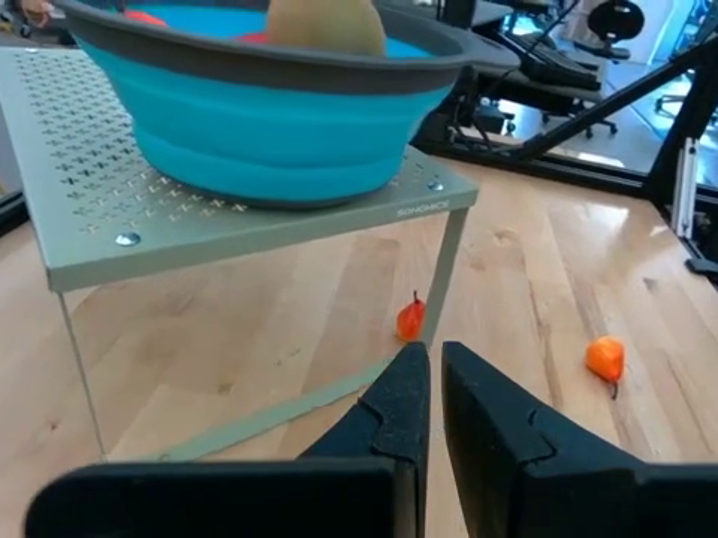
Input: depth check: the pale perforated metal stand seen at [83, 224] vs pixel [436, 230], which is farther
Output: pixel [436, 230]
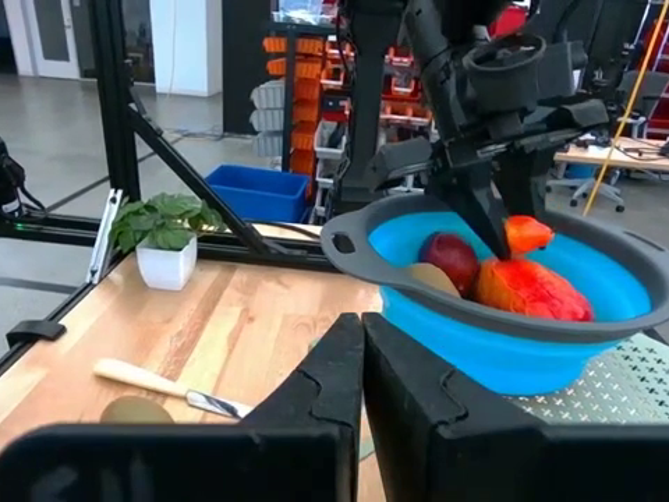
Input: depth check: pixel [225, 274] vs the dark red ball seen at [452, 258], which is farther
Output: pixel [225, 274]
